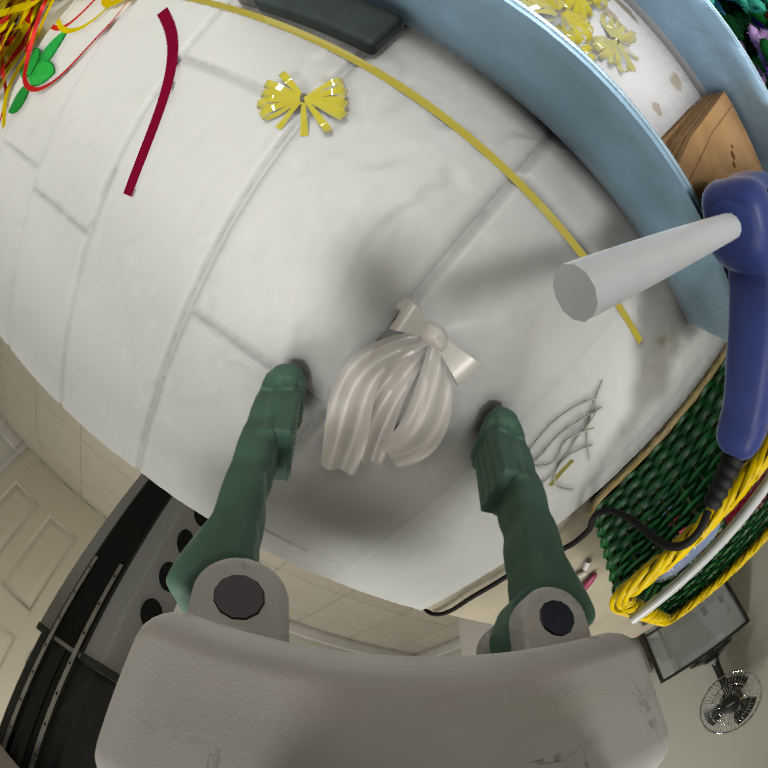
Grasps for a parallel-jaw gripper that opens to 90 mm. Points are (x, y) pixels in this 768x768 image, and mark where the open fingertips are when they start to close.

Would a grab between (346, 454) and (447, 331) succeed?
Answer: No

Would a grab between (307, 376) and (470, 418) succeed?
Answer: Yes

